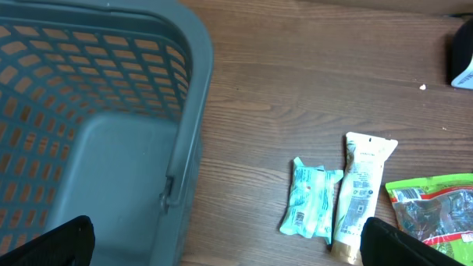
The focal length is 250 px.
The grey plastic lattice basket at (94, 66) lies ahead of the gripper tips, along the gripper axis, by 26.0 cm.
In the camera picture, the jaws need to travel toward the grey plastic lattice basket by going up.
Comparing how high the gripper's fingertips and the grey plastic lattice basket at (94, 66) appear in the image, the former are lower.
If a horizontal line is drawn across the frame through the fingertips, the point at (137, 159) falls above it.
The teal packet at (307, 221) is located 34.4 cm from the end effector's fingertips.
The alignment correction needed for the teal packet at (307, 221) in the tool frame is 13.1 cm to the right and 21.8 cm down.
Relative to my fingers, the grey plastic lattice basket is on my left.
